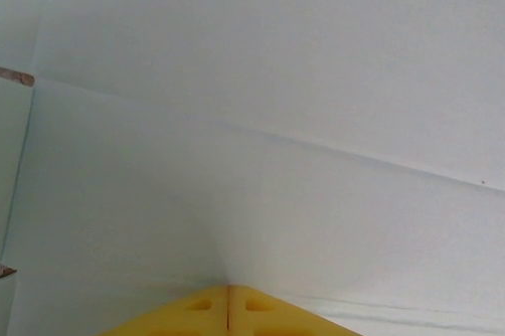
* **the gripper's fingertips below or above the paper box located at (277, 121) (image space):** Below.
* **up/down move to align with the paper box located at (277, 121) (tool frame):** Up: 0.040 meters.
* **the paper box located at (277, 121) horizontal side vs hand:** Right.
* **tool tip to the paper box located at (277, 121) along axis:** 0.020 meters.
